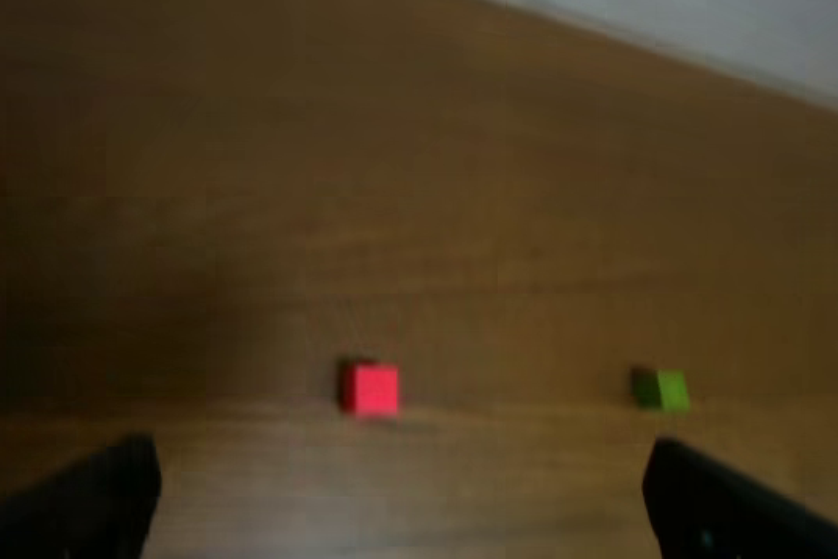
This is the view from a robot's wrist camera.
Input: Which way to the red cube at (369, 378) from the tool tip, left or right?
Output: left
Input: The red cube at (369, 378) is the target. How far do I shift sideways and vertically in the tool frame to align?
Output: 2.5 cm to the left; 10.6 cm down
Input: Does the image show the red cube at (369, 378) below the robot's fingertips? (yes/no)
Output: no
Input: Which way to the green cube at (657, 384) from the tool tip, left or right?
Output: right
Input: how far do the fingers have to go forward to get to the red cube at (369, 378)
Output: roughly 16.2 cm
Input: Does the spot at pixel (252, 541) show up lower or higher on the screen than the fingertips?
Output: lower
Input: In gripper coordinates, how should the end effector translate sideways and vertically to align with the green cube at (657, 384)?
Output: 17.8 cm to the right; 16.0 cm down
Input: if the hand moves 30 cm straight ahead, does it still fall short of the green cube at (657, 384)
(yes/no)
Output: no
